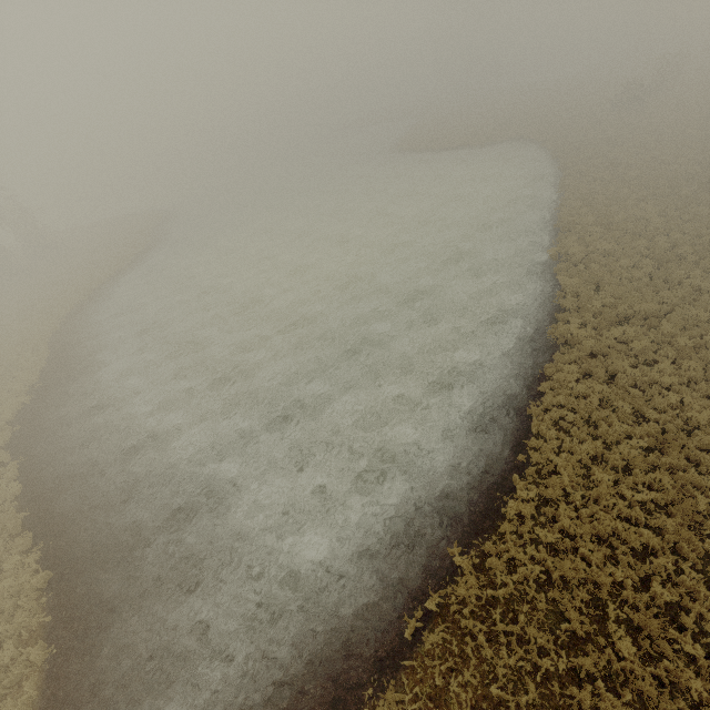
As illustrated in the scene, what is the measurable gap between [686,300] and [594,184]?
50.5ft

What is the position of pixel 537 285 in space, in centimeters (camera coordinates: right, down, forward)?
(989, -376, 1923)

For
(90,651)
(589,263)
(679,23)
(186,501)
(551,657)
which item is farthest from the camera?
(679,23)

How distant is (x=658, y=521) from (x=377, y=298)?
16.3 m

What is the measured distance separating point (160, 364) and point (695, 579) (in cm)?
2395

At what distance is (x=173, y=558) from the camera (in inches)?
471

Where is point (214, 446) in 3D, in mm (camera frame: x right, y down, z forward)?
(-6096, 3976, 15422)

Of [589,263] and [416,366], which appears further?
[589,263]

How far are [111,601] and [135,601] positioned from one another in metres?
0.87

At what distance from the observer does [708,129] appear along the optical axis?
30016 mm

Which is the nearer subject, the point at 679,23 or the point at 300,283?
the point at 300,283

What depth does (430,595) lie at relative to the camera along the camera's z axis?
31.5ft

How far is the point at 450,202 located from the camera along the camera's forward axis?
31750mm

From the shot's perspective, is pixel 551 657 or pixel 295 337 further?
pixel 295 337

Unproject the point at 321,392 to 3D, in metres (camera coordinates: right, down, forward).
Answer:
(-1.59, 1.75, 16.72)

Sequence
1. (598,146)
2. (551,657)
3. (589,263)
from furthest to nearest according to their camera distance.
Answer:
(598,146) > (589,263) > (551,657)
